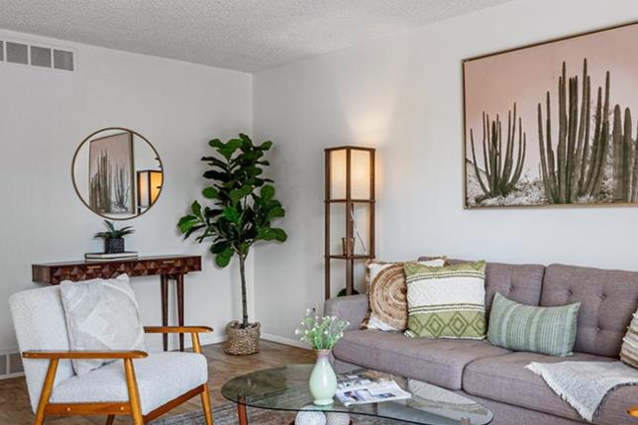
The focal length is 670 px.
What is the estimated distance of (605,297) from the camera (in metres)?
3.46

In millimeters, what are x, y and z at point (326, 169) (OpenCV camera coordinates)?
(83, -341, 5475)

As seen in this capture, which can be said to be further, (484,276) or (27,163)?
(27,163)

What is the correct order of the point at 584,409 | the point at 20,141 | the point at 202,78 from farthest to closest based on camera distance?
the point at 202,78 → the point at 20,141 → the point at 584,409

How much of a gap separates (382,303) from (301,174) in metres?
2.10

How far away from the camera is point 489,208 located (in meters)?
4.44

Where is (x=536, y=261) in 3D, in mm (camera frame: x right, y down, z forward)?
(1403, 312, 4189)

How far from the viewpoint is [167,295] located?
5858 millimetres

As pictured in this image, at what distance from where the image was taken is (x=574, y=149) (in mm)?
3943

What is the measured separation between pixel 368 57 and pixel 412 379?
279cm

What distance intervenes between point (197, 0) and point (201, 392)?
245 cm

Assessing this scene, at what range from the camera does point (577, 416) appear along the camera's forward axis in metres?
2.88

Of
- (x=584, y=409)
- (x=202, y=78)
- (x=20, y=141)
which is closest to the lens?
(x=584, y=409)

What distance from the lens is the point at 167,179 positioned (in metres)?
6.06

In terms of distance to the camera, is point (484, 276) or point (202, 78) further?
point (202, 78)

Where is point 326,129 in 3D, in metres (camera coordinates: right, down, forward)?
(0.09, -0.71, 5.80)

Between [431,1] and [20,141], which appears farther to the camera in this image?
[20,141]

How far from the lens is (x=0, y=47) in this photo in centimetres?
524

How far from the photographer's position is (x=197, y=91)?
246 inches

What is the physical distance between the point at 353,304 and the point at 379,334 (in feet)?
1.51

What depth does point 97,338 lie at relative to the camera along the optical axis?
358 cm

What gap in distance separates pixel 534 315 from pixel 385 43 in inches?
102

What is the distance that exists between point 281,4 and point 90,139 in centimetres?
215
